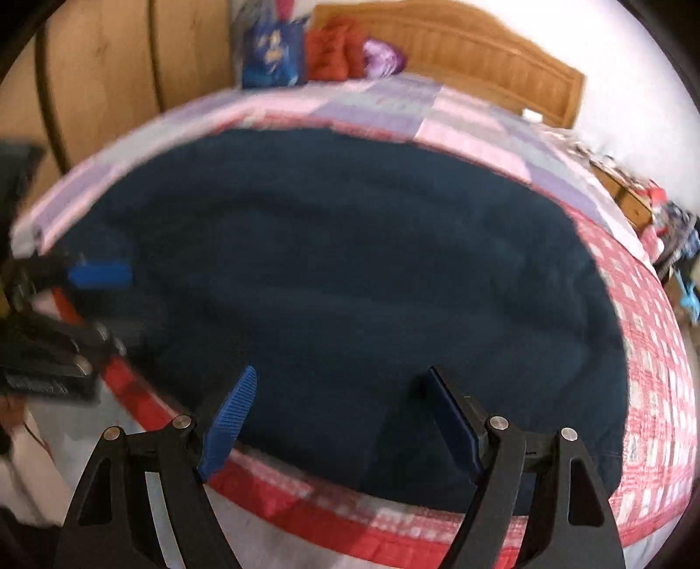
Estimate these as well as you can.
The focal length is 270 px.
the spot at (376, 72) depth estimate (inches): 43
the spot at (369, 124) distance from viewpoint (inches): 23
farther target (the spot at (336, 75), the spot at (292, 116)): spot at (336, 75)
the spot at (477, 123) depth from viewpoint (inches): 32
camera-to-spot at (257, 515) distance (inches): 5
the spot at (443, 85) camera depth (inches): 54
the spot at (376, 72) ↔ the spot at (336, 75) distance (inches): 12
